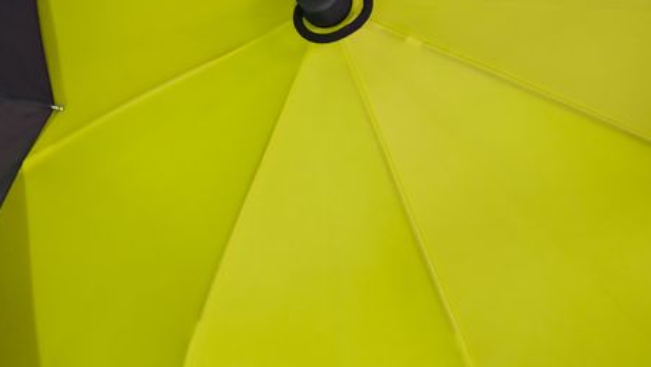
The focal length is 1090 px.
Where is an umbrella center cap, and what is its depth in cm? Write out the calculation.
Pixel: (328, 5)
Endpoints: (296, 3), (371, 7)
Apparent size = sqrt((371 - 296)^2 + (7 - 3)^2) = 75 px
Physical size: about 6.0 cm
Depth = focal length * physical size / apparent size = 1090 * 6.0 / 75 = 87.2 cm
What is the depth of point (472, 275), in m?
0.893
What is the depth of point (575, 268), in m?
0.871
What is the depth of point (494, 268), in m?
0.888
